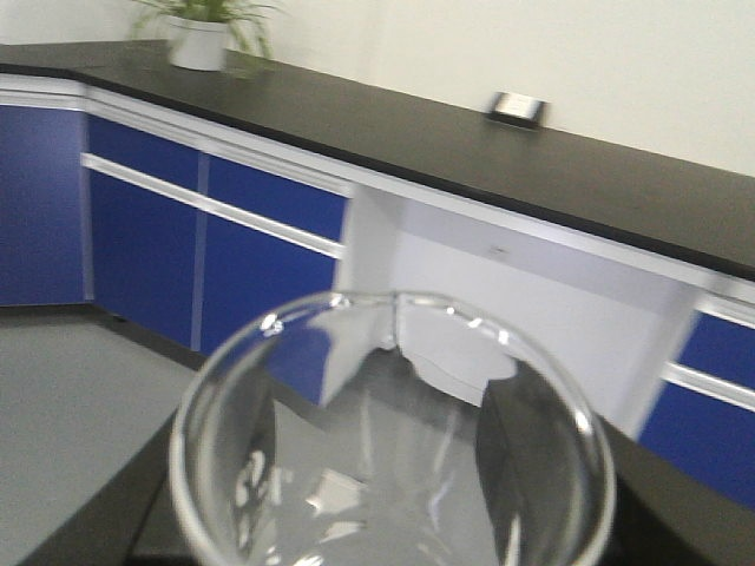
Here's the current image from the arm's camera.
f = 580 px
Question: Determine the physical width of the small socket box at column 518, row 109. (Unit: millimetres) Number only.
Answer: 144

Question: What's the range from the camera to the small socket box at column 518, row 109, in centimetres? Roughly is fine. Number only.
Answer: 165

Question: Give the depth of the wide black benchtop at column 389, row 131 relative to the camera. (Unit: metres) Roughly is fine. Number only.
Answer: 1.37

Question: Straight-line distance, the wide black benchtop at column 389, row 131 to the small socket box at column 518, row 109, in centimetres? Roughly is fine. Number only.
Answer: 48

